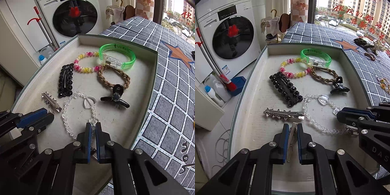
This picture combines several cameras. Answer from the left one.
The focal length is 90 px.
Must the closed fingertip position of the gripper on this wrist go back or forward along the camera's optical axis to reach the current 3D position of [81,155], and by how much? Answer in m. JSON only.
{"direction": "back", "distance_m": 0.061}

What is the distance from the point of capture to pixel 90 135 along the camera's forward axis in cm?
9.3

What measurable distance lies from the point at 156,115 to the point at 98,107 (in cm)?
9.8

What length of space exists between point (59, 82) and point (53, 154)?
0.147 m

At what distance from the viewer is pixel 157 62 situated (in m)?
0.135

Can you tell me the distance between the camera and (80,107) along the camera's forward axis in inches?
5.69

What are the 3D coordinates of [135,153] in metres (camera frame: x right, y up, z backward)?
(0.032, -0.045, -0.061)

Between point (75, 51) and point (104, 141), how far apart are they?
0.740 ft

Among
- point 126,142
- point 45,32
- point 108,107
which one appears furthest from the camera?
point 45,32

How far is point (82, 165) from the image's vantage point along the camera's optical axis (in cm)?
10.6

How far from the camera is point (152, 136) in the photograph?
0.113 m

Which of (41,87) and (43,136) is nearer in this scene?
(43,136)

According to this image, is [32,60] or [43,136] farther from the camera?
[32,60]

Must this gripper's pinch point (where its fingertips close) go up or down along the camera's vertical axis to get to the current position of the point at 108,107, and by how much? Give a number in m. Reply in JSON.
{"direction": "up", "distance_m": 0.028}

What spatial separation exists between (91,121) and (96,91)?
0.050m

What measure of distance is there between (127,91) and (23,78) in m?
0.951

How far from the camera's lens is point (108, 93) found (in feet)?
0.489

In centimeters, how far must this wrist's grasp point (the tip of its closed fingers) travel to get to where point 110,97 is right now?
5.1

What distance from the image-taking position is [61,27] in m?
0.722

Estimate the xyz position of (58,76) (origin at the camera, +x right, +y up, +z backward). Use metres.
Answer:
(-0.085, 0.047, -0.186)

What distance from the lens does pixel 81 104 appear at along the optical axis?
14.7 cm

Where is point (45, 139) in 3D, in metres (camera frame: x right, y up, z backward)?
(-0.087, -0.070, -0.127)

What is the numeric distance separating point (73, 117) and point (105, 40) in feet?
0.614

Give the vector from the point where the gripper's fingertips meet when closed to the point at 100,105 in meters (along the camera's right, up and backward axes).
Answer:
(0.010, 0.031, -0.015)

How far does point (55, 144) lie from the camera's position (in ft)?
0.400

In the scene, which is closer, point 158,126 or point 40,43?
point 158,126

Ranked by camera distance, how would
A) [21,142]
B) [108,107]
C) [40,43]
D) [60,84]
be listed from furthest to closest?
[40,43]
[60,84]
[108,107]
[21,142]
